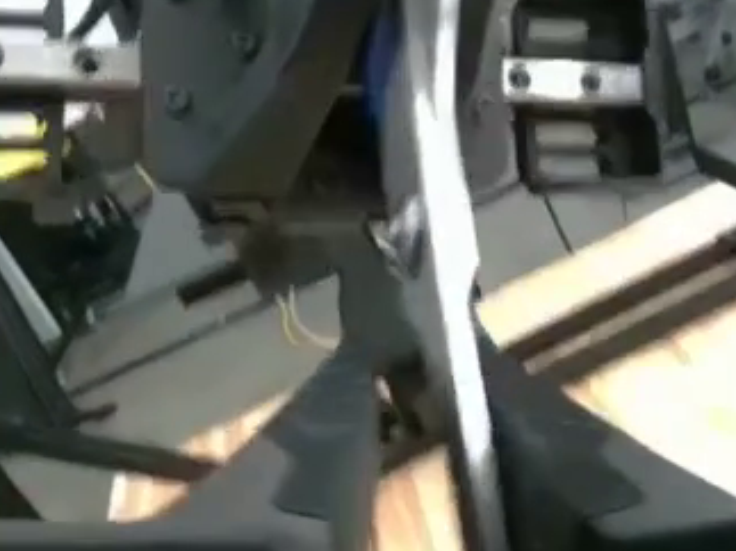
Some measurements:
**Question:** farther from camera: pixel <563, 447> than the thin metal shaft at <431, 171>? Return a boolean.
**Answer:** False

